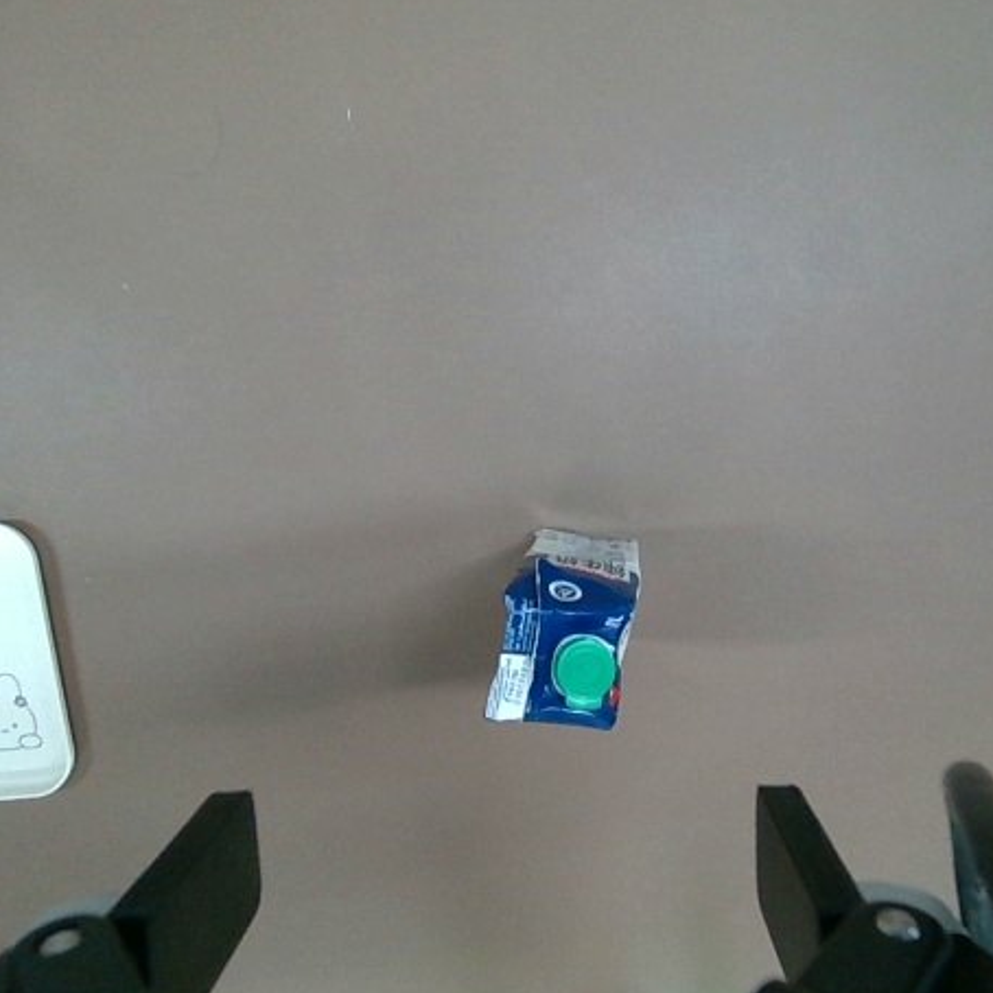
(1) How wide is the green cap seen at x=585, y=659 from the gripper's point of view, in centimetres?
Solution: 3.2
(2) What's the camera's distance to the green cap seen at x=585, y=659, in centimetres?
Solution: 42.8
